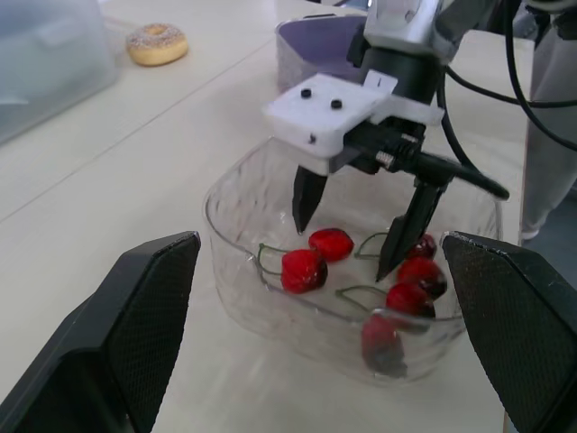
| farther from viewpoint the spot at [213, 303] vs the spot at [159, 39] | spot at [159, 39] |
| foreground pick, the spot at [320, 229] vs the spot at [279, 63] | spot at [320, 229] |
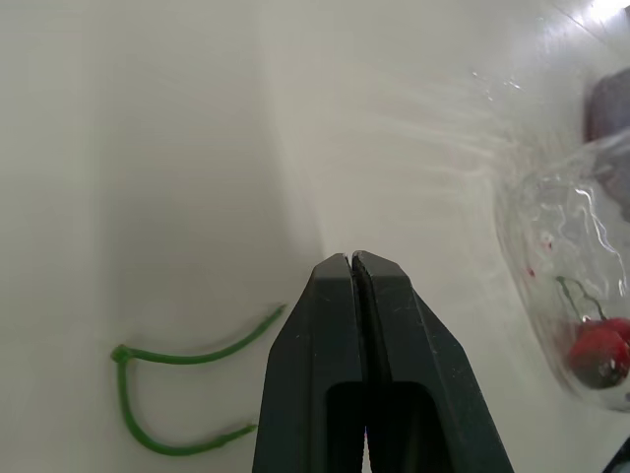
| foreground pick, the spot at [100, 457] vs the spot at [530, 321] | spot at [100, 457] |
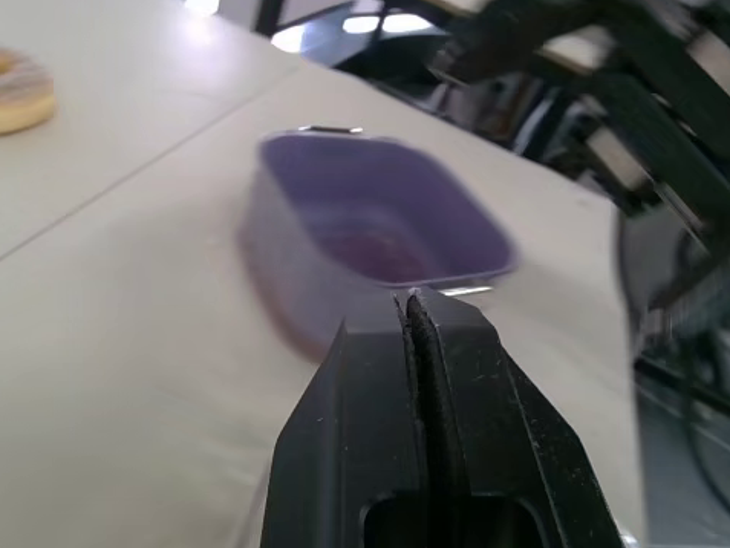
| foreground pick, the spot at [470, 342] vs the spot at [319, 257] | spot at [470, 342] |
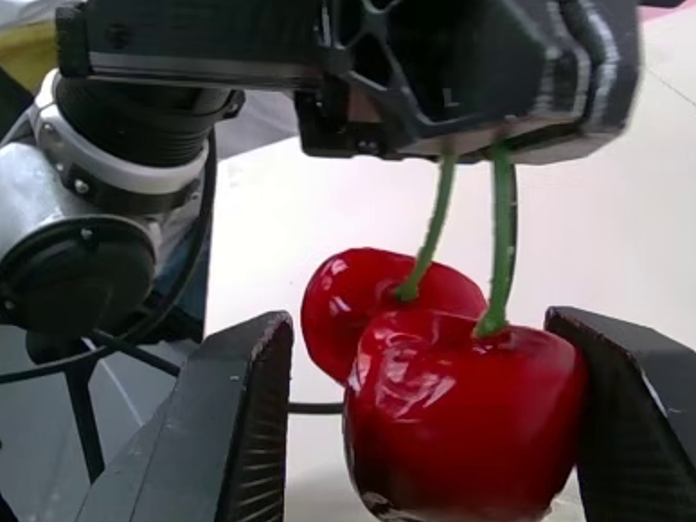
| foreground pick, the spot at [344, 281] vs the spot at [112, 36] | spot at [344, 281] |
